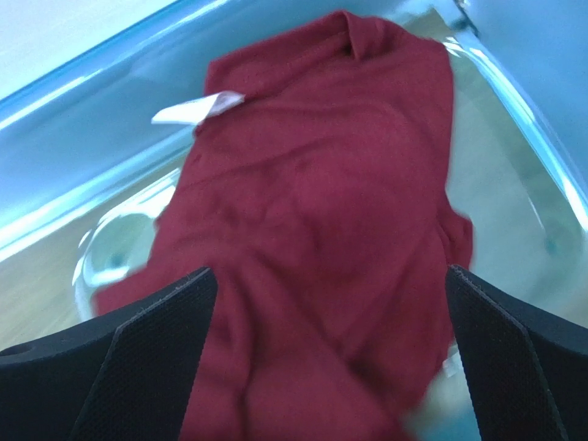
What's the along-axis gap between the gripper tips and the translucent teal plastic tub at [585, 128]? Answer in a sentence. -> Along the gripper's pointing direction, the translucent teal plastic tub at [585, 128] lies ahead of the fingertips by 105 mm.
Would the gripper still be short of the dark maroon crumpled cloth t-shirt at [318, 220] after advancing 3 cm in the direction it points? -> yes
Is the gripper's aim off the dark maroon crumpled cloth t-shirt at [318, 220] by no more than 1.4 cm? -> no
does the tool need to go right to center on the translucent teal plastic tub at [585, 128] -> yes
